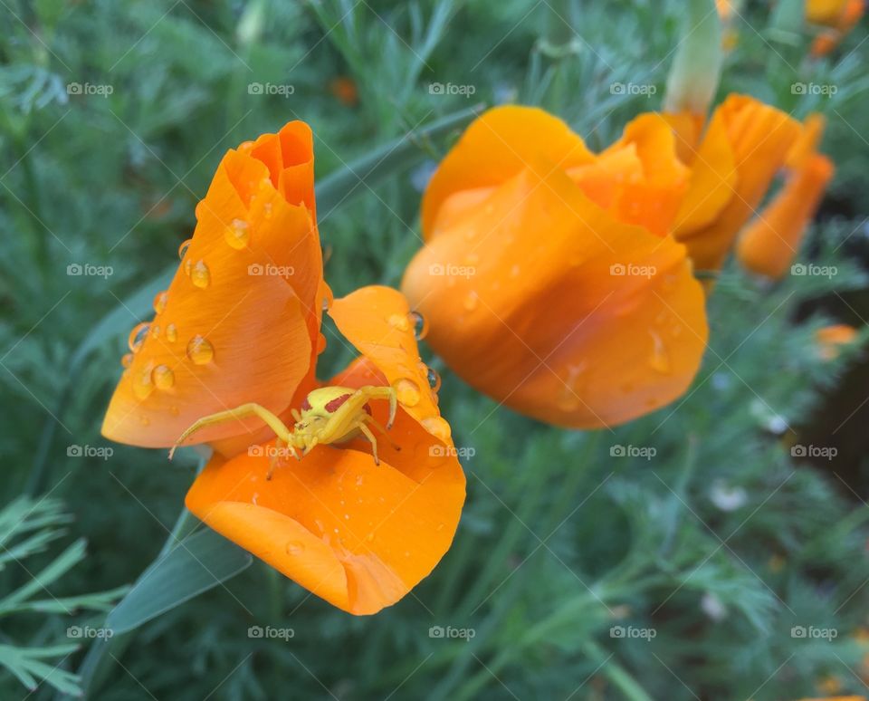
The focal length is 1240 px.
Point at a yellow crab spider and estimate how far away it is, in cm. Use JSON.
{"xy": [314, 419], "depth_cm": 13.3}
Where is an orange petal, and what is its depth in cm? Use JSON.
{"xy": [233, 302], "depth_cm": 12.9}
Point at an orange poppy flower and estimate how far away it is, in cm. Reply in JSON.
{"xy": [273, 369], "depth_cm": 13.5}
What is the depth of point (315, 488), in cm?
13.5
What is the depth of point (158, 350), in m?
0.136
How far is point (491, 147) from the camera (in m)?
0.165
